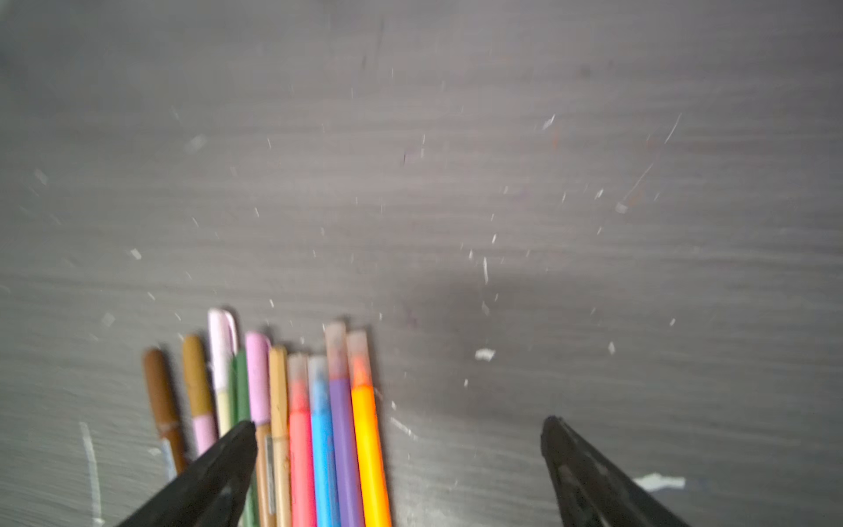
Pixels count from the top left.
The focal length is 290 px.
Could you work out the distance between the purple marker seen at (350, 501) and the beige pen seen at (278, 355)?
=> Roughly 10.0 cm
